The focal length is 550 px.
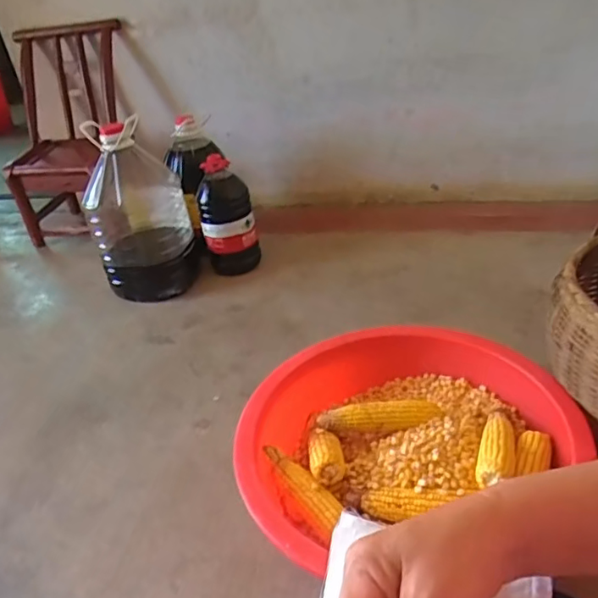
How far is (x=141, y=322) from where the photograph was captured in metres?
1.434

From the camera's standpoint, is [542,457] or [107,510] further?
[107,510]

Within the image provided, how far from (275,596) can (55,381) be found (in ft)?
2.461

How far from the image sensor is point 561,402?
84.6 centimetres

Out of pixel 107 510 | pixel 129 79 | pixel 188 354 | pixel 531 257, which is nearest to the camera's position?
pixel 107 510

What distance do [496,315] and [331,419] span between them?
24.19 inches

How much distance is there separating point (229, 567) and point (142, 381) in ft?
1.775

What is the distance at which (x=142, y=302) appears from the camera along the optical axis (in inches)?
59.20

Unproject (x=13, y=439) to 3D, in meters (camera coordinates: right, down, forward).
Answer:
(-0.587, 0.288, 1.127)

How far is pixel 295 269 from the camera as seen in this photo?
1532mm

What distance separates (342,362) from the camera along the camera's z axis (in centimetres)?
105.0

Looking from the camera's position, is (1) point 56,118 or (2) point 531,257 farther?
(1) point 56,118

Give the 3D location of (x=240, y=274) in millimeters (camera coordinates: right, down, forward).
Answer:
(-172, -73, 1608)

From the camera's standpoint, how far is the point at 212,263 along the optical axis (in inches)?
64.44

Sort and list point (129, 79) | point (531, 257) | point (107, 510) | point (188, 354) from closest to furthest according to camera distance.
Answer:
1. point (107, 510)
2. point (188, 354)
3. point (531, 257)
4. point (129, 79)

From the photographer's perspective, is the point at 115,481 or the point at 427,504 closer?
the point at 427,504

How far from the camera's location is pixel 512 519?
298 millimetres

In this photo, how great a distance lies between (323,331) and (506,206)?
2.813 ft

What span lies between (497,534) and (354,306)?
1.112 metres

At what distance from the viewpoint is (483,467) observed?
0.764 metres

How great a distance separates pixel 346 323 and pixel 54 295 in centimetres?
88.9

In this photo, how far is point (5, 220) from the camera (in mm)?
2132

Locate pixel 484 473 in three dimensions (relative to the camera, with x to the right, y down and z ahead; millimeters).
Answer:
(255, 240, 754)
